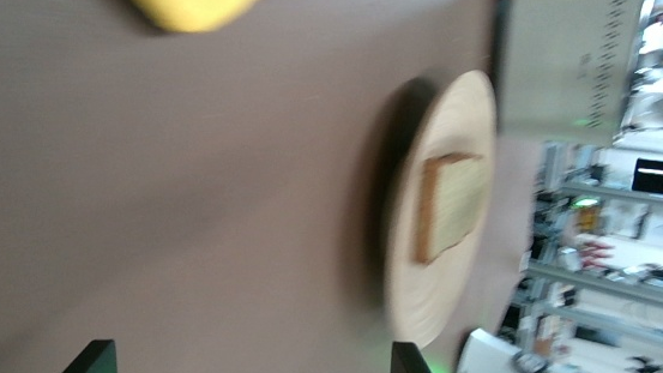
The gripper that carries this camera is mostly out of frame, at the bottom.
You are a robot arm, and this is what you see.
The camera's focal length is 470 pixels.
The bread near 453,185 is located 0.394 m from the end effector's fingertips.
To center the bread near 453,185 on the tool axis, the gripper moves 0.194 m to the right and 0.041 m up.
